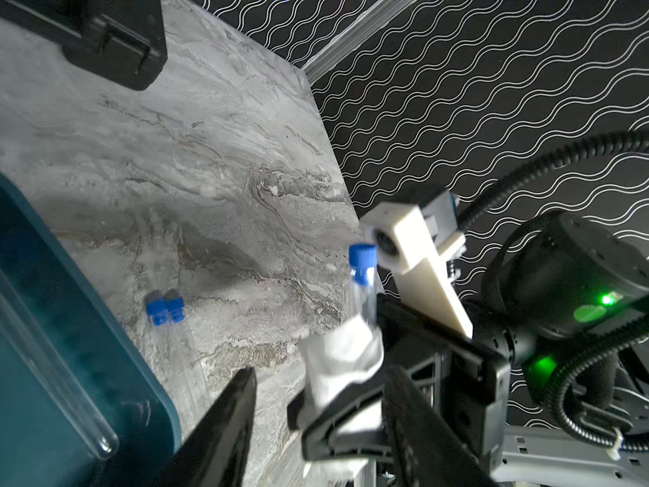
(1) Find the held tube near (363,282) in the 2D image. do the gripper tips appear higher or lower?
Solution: lower
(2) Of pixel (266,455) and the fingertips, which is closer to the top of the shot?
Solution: the fingertips
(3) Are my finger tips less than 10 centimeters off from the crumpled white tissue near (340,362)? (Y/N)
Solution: Y
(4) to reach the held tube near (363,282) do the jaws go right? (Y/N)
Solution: Y
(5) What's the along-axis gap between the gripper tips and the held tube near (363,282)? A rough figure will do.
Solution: 6 centimeters
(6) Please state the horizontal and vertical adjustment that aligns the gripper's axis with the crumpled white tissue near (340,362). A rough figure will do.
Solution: 1 centimeter right, 3 centimeters down
